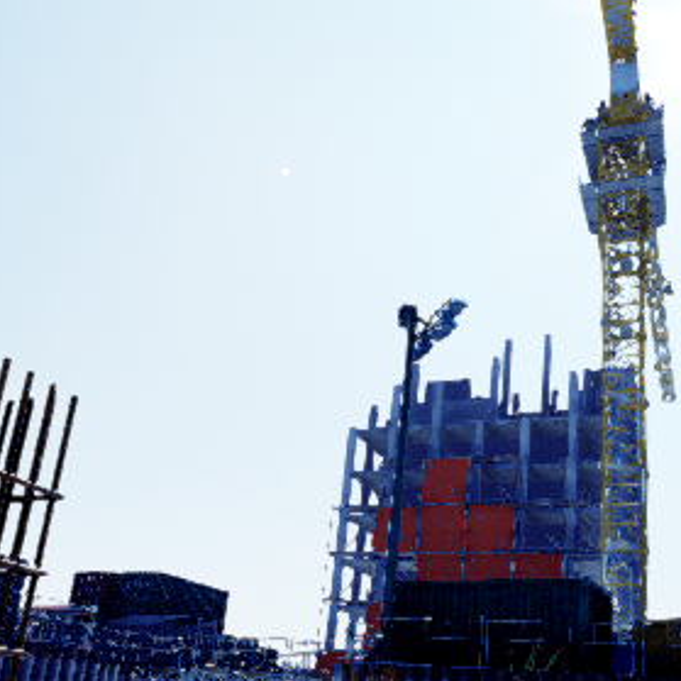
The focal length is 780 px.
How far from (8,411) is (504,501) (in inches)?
2293

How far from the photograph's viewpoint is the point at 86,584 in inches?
1661

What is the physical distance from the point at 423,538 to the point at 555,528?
37.9 ft

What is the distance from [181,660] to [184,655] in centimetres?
25

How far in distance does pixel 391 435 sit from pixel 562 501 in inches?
685

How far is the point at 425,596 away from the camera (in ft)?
71.9

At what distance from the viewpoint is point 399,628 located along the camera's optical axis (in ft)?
72.0

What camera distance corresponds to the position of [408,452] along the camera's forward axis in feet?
236

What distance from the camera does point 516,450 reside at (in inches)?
2662

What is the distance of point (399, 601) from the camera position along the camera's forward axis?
73.5 ft

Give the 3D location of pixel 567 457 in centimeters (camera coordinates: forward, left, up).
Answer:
(6096, -1850, -966)

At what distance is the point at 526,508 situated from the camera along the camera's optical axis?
60.0 meters

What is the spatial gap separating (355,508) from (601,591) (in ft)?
152

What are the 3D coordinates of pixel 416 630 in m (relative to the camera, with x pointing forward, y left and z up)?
(21.61, -2.19, -8.53)

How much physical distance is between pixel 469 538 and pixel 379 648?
40.2m

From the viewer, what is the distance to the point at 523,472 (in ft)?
203

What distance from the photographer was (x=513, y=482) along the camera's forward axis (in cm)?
6625

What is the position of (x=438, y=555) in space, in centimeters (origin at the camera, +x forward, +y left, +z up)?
(5980, -780, -1729)
